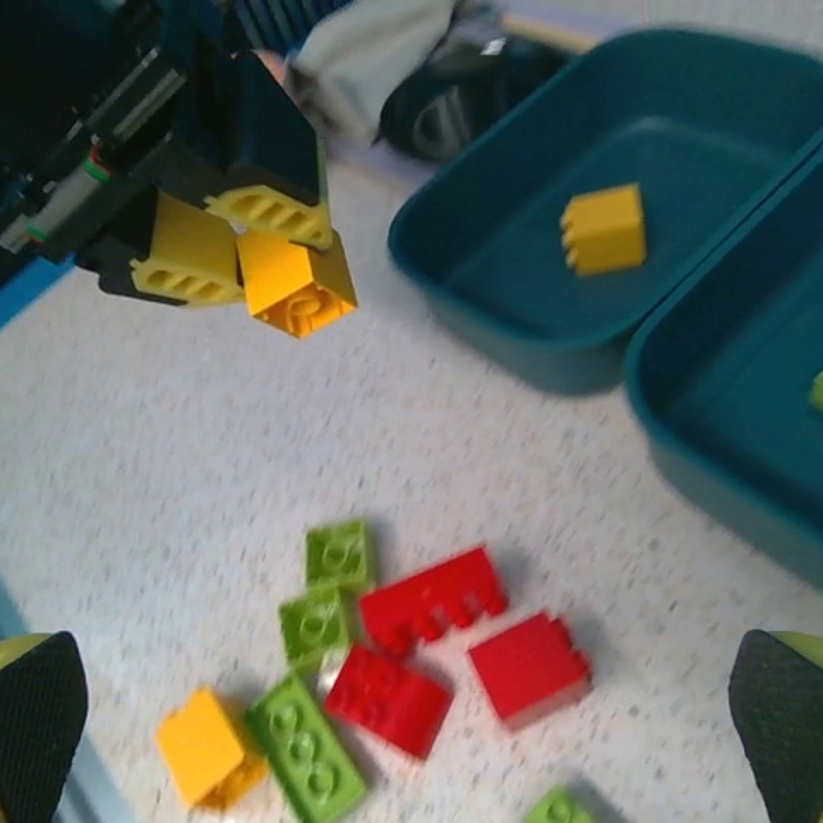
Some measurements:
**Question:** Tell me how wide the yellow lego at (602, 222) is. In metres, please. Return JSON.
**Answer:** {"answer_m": 0.045}

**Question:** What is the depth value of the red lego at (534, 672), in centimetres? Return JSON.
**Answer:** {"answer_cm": 26.6}

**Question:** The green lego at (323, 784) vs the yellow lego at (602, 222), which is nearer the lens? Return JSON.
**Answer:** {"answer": "green lego"}

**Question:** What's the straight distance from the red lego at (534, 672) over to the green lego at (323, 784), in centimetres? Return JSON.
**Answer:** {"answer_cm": 10.5}

